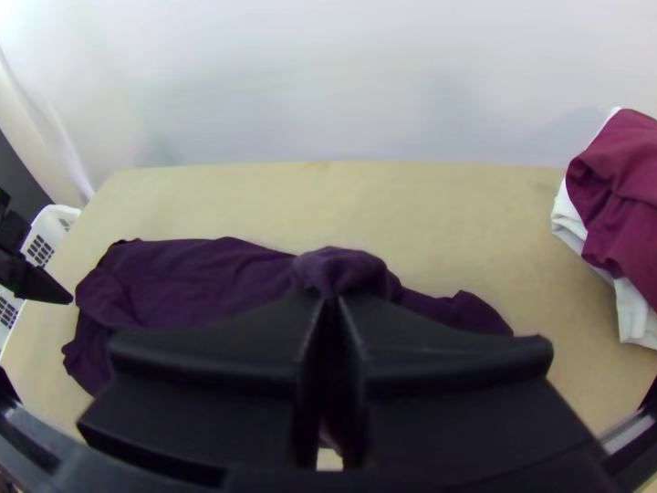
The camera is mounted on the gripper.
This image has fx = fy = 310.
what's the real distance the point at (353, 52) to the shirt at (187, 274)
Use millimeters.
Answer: The distance is about 357 millimeters.
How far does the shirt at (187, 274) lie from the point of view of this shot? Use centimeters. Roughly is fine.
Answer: Looks like 33 centimeters.
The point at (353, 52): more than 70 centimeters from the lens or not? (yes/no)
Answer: no
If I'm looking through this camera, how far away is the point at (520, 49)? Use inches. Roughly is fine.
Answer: Roughly 11 inches from the viewpoint.
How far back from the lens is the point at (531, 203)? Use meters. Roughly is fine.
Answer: I'd say 0.30 meters.
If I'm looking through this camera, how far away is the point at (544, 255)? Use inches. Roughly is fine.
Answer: Roughly 10 inches from the viewpoint.
